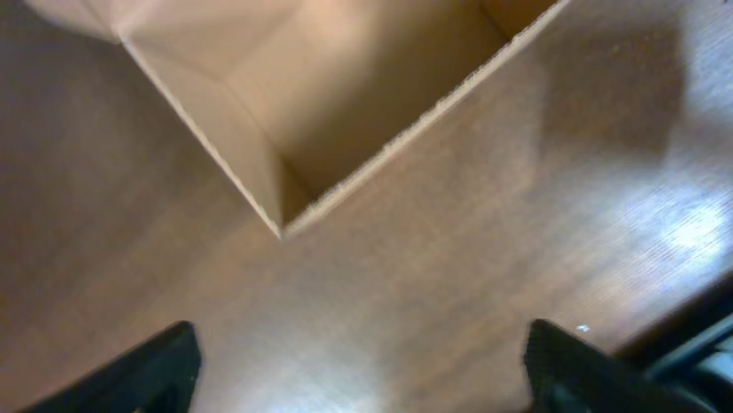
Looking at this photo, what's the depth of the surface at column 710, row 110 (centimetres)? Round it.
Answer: 26
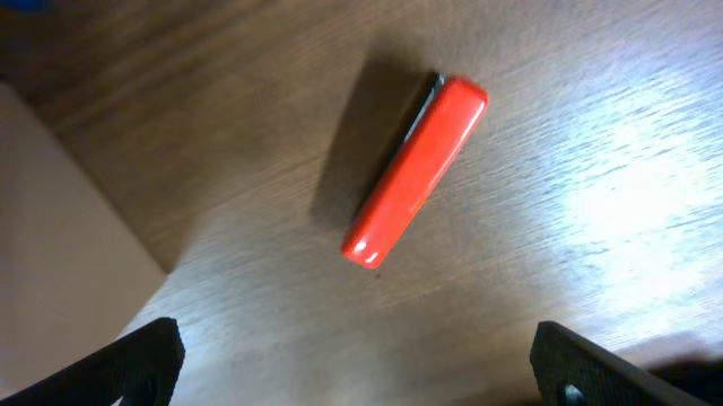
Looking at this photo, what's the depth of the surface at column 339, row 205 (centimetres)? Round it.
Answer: 21
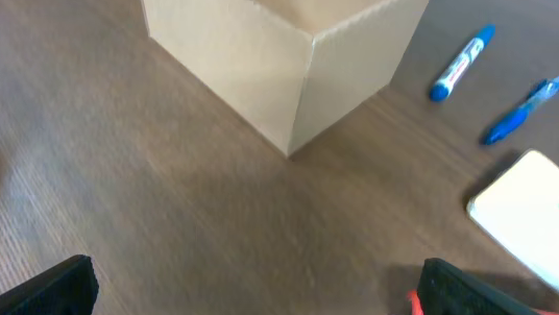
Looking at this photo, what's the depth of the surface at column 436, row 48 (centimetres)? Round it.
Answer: 36
